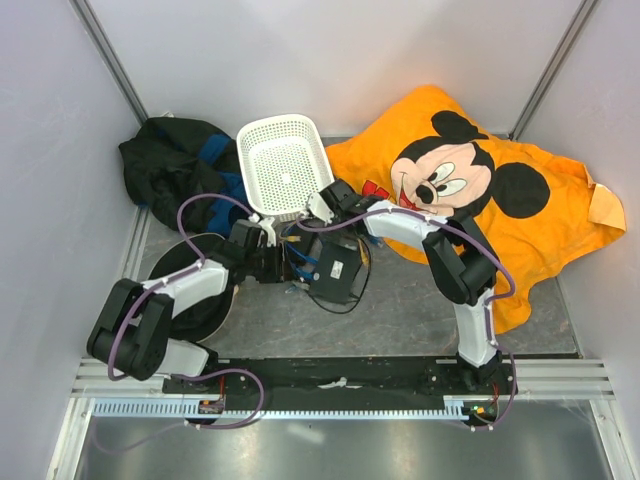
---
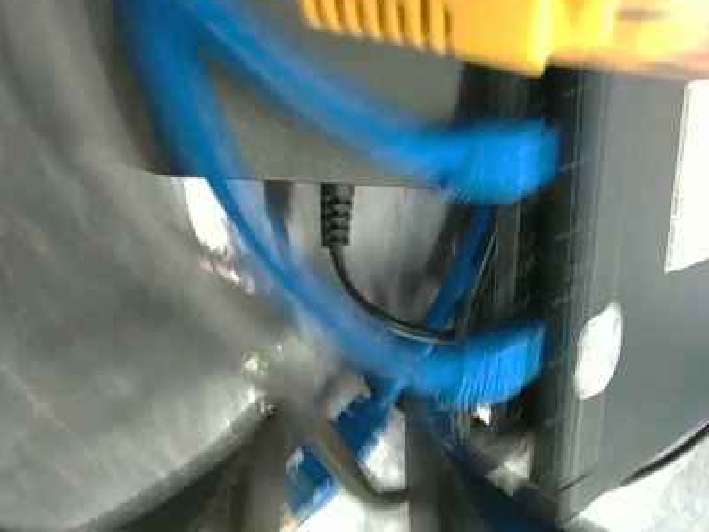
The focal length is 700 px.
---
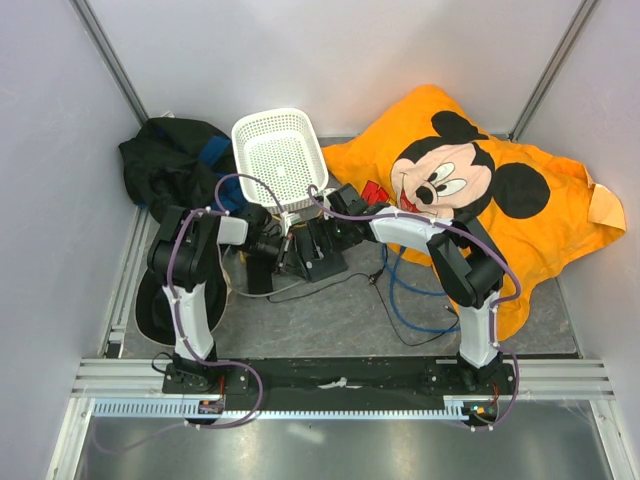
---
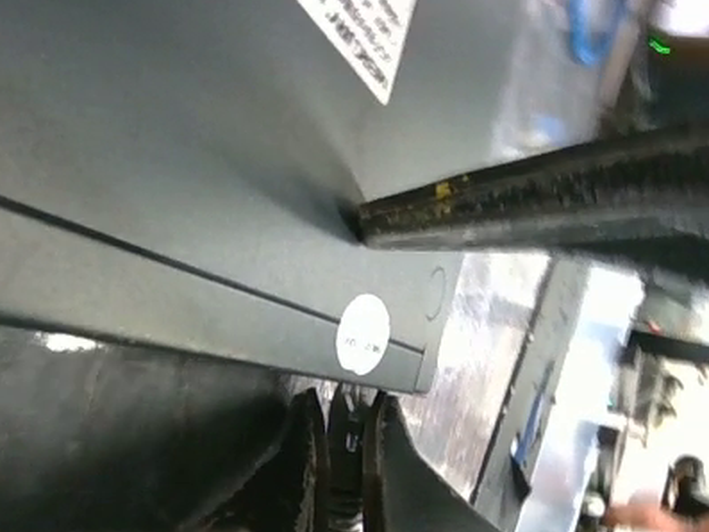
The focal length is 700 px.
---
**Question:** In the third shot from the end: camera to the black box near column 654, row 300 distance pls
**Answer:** ~0.176 m

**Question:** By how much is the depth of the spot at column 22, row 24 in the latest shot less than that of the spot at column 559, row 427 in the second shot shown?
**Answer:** 0.102 m

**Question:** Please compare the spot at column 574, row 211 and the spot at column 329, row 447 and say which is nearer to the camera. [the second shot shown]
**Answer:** the spot at column 574, row 211

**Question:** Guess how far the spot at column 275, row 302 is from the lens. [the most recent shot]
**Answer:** ~0.102 m

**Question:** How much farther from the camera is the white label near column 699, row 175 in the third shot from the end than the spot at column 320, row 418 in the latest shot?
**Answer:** 0.051 m

